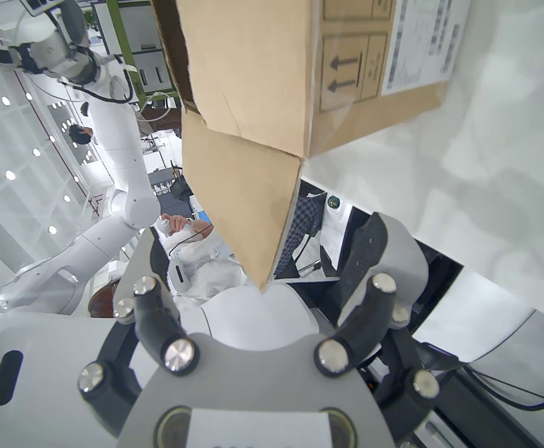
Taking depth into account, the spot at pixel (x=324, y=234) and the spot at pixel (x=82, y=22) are 84.3 centimeters apart.
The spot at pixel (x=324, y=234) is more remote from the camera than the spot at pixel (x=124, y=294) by 75.4 centimeters.
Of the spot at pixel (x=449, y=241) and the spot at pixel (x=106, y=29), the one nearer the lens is the spot at pixel (x=449, y=241).
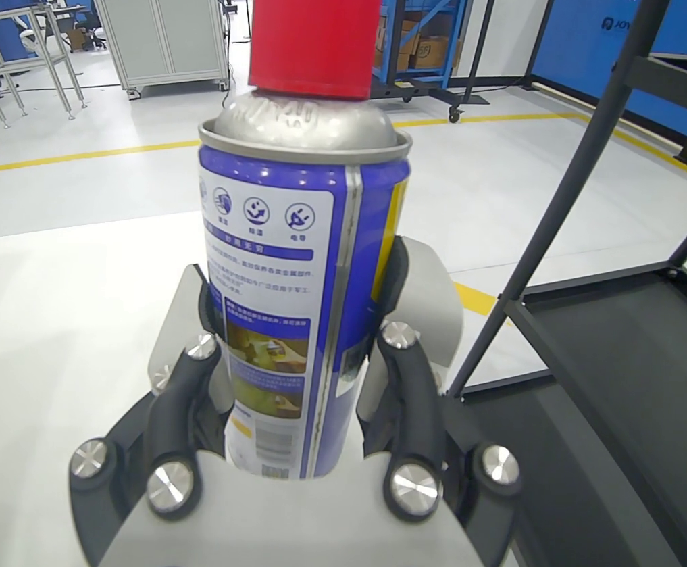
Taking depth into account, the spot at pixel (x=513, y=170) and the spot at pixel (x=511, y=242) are 65.4 centimeters apart.
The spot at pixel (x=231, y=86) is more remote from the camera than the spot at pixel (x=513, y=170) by 112.7 centimeters.
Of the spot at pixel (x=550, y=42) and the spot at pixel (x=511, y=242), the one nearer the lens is the spot at pixel (x=511, y=242).
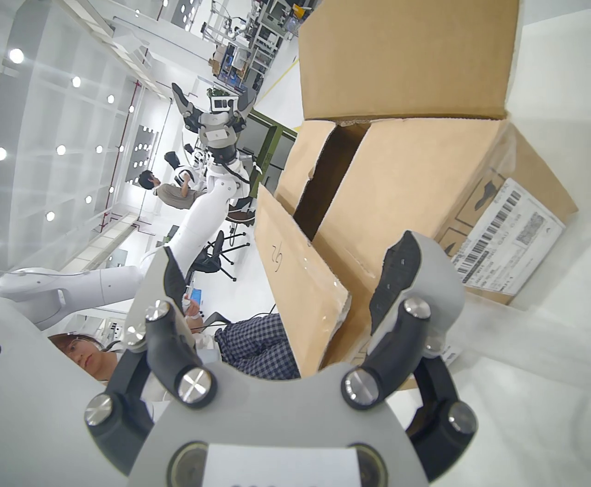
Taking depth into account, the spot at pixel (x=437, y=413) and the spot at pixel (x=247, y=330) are 99.4 centimeters apart.
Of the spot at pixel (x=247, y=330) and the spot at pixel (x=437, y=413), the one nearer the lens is the spot at pixel (x=437, y=413).
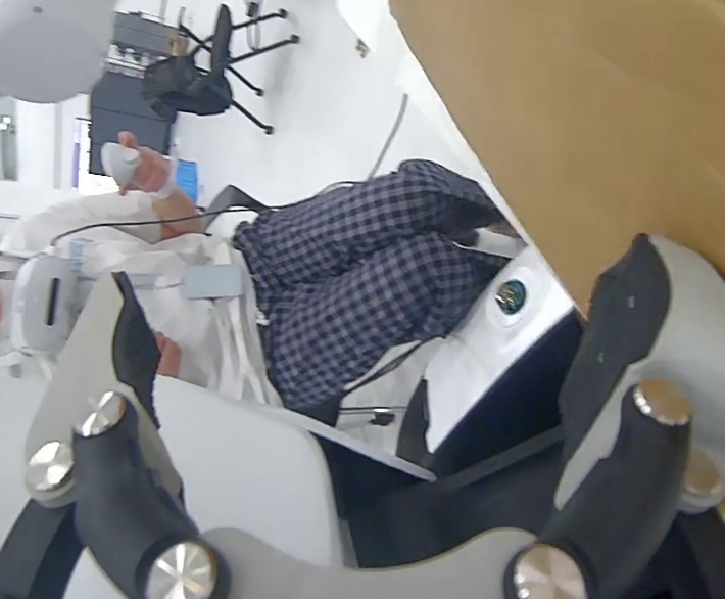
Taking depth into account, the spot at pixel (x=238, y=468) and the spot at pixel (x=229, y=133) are 383.5 centimeters apart.
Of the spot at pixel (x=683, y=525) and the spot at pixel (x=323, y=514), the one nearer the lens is the spot at pixel (x=683, y=525).
